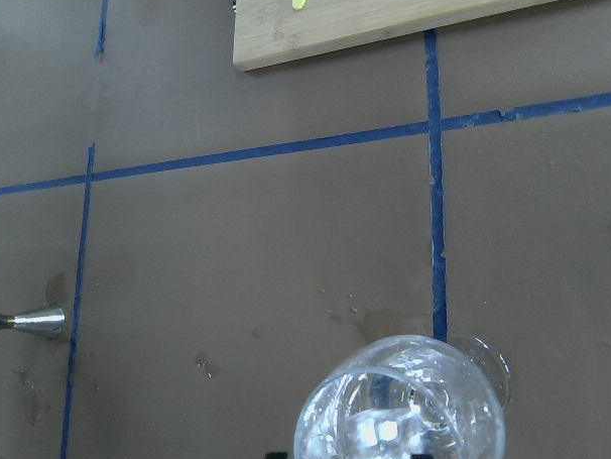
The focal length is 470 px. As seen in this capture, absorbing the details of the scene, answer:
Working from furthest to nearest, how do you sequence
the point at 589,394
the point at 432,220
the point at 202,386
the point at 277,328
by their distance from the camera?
the point at 202,386 > the point at 277,328 > the point at 432,220 > the point at 589,394

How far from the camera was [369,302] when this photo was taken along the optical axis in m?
0.374

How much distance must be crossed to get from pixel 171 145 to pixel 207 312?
0.182 m

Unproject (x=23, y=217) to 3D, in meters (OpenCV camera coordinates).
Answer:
(-0.358, -0.015, 0.595)

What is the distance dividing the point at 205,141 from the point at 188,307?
167 millimetres

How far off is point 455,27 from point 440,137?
9.2 centimetres

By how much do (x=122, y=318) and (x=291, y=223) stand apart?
0.219m

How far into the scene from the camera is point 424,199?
366 millimetres

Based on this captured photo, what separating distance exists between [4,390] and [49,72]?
406mm

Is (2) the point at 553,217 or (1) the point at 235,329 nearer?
(2) the point at 553,217

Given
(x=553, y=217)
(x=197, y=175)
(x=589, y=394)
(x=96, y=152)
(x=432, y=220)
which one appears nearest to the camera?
(x=589, y=394)

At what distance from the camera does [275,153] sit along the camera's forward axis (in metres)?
0.435

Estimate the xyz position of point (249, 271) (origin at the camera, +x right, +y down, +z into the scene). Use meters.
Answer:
(-0.051, 0.039, 0.429)

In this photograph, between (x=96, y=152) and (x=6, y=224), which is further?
(x=6, y=224)

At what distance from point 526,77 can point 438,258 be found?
0.492 ft

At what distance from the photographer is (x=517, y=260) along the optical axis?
1.080 ft

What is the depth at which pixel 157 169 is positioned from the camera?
501mm

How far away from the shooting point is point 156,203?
494 mm

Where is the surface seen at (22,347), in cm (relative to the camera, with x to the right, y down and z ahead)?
(-33.8, 14.1, 55.9)

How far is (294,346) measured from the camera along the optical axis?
0.398m

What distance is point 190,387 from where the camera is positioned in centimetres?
44.0

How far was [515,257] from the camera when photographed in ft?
1.084

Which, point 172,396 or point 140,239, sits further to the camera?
point 140,239
